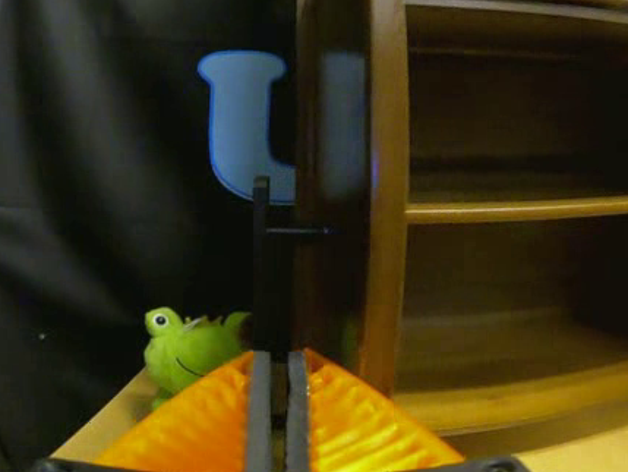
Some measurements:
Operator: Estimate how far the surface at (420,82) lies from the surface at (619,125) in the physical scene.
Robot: 385mm
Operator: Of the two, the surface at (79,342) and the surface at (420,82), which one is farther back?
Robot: The surface at (79,342)
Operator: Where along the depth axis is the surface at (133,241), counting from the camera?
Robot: 856mm
